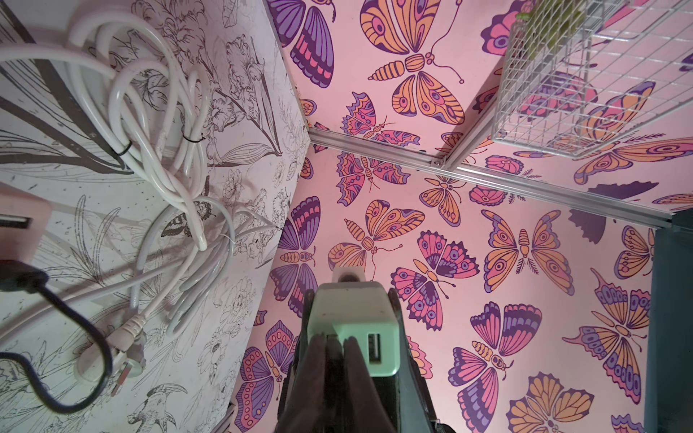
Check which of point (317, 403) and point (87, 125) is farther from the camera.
point (87, 125)
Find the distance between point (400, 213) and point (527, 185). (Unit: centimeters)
33.7 centimeters
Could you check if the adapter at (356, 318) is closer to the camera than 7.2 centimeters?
nope
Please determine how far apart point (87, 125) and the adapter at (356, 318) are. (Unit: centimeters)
23.6 centimeters
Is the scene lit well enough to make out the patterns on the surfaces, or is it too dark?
Lit well enough
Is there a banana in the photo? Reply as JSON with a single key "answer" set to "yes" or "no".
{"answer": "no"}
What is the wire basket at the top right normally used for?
It is normally used for holding or storing items.
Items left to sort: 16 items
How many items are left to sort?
16 items
